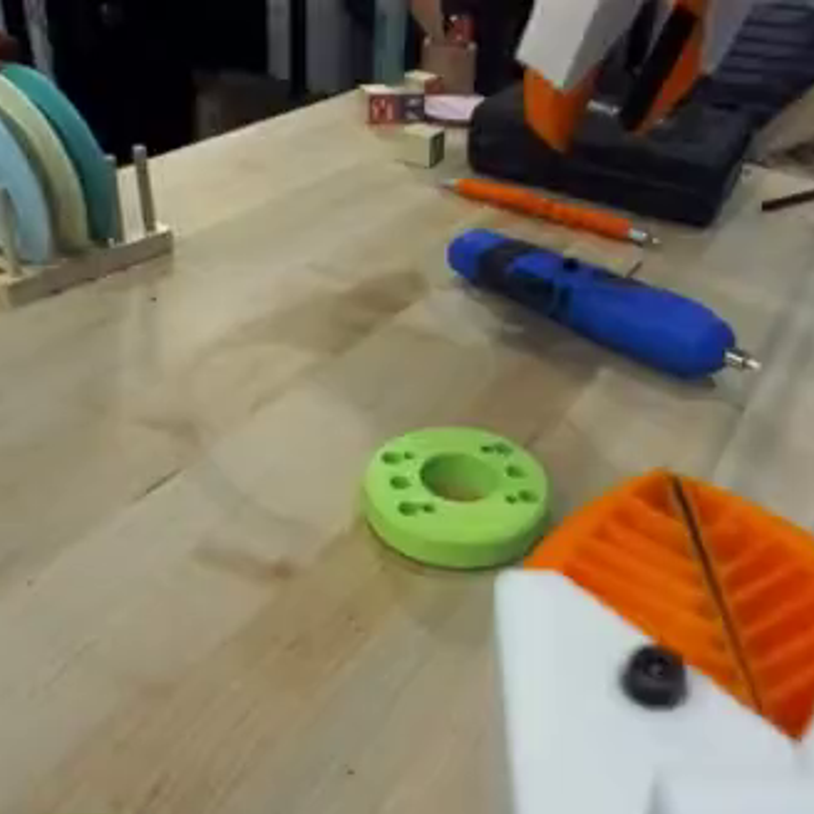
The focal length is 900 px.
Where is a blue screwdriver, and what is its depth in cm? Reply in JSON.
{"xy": [644, 321], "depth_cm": 55.0}
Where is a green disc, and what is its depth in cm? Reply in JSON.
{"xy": [455, 482], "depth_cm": 44.8}
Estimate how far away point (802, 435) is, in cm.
53.0
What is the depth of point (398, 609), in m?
0.385
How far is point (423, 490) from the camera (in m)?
0.421
